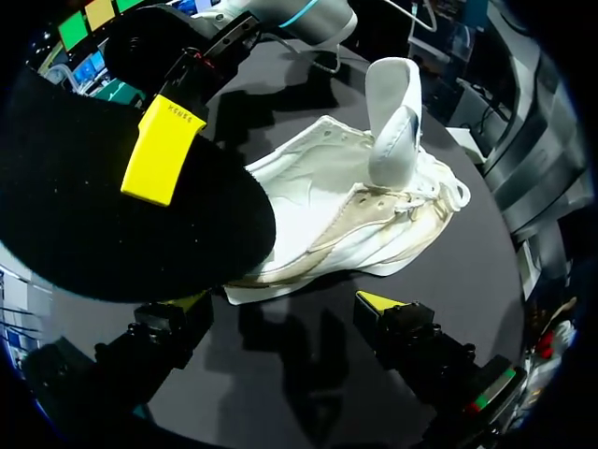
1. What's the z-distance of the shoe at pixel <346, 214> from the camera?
98 mm
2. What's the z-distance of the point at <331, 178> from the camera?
160 mm
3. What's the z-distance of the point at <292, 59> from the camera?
426 mm
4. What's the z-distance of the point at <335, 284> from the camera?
182 mm
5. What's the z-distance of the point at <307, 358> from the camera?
153 mm
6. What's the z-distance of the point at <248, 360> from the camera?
154 mm
